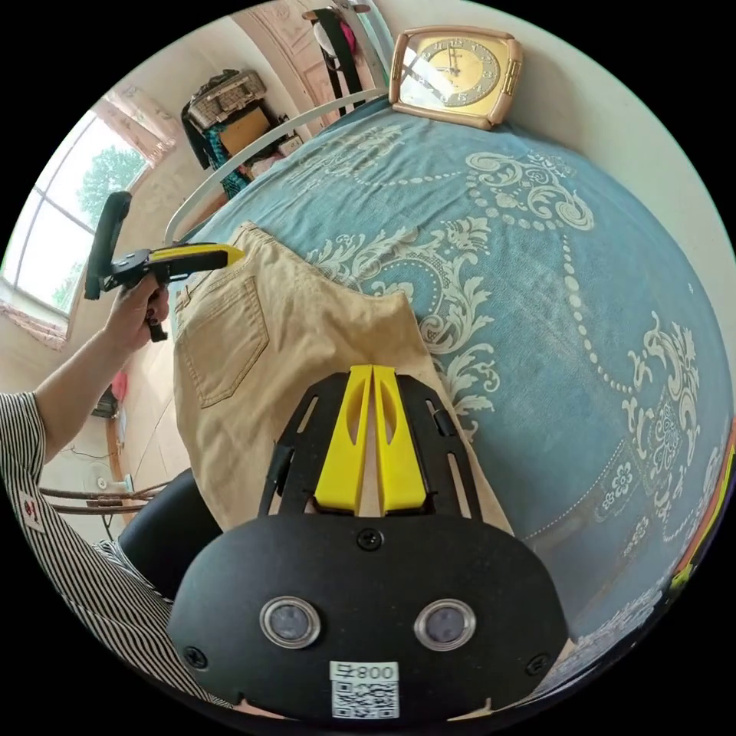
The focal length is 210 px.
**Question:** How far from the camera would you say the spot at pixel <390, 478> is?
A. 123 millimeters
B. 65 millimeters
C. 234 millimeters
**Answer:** B. 65 millimeters

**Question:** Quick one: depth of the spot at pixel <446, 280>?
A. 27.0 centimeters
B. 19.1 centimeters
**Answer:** B. 19.1 centimeters

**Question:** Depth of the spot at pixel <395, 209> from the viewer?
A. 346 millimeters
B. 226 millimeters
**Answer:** B. 226 millimeters

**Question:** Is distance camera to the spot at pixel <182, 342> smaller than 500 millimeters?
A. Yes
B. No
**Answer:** A. Yes

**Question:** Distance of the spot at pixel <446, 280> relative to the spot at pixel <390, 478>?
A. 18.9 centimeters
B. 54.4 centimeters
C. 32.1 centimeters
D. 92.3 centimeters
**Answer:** A. 18.9 centimeters

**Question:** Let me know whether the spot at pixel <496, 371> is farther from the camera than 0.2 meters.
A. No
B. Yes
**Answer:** A. No

